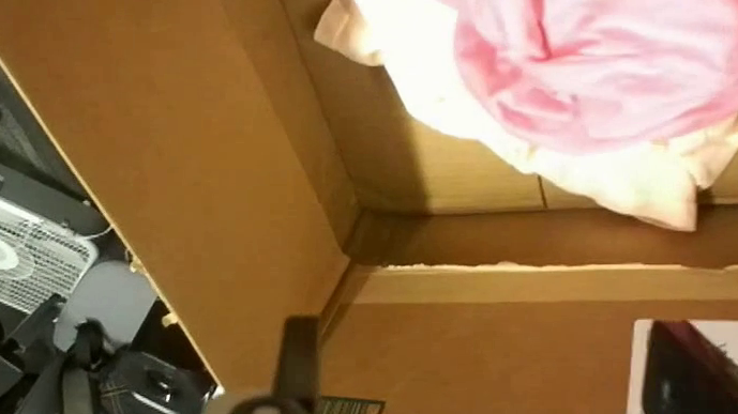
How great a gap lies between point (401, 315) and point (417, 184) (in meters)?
0.136

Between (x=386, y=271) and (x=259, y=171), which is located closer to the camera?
(x=259, y=171)

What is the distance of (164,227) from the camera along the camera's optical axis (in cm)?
46.9

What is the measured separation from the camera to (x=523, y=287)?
1.897ft

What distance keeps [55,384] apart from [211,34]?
3.761 feet

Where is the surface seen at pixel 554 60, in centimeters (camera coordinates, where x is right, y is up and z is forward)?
(10.5, 8.3, 45.6)

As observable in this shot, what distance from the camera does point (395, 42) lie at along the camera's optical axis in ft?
1.807

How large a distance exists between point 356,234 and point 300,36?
18.3 cm

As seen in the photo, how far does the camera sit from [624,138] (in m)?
0.509

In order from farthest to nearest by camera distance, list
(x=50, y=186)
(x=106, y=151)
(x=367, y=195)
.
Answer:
(x=50, y=186) > (x=367, y=195) > (x=106, y=151)

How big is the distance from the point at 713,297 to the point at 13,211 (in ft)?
6.065

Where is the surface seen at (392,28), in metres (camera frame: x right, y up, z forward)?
(0.016, 0.122, 0.545)

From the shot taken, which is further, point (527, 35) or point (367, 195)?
point (367, 195)

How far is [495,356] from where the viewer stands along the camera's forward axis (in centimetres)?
54.0

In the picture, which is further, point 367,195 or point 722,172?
point 367,195

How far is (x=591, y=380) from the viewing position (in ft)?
1.651

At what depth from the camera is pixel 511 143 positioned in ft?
1.927

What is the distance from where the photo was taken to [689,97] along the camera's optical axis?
44.9 centimetres

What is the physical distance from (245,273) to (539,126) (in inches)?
8.64

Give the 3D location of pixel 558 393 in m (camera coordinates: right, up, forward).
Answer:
(0.122, -0.121, 0.505)

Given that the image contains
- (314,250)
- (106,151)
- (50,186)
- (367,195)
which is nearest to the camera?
(106,151)

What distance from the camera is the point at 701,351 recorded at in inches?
5.78

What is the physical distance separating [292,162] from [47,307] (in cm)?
112.7
